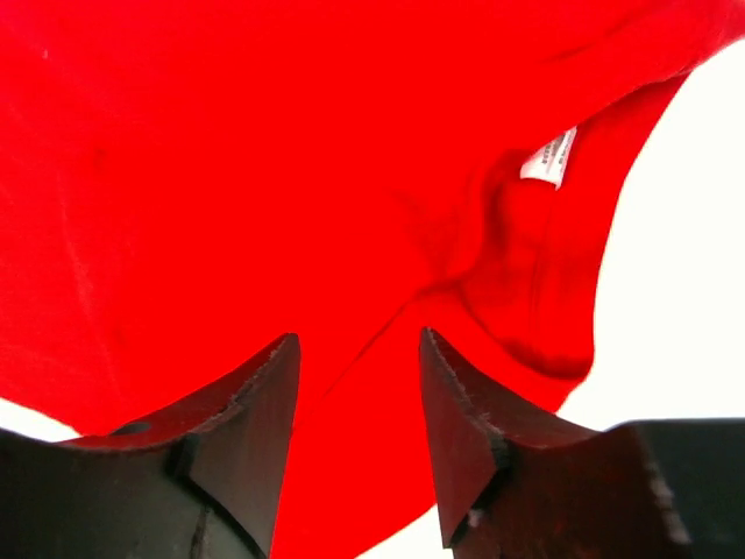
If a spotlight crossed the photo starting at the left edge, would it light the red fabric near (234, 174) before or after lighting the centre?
Before.

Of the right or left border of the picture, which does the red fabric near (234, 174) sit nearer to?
Left.

